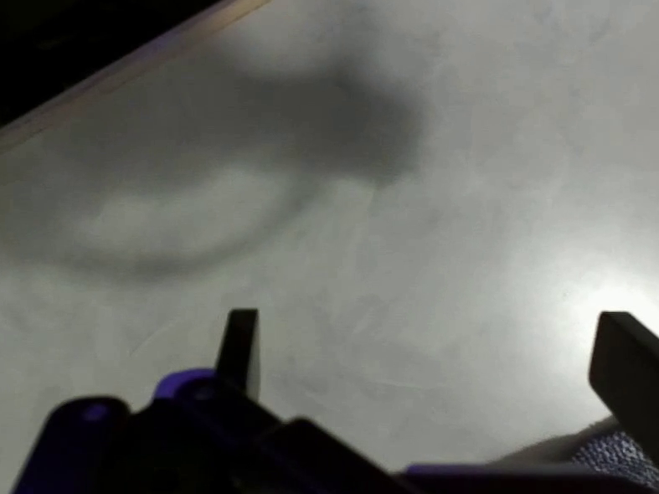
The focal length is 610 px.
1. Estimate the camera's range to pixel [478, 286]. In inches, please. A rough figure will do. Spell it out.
Eleven inches.
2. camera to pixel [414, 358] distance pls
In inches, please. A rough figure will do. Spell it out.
Eleven inches.
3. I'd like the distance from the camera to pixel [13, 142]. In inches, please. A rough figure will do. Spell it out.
Eleven inches.
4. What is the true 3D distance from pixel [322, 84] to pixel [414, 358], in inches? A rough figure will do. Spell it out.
Five inches.
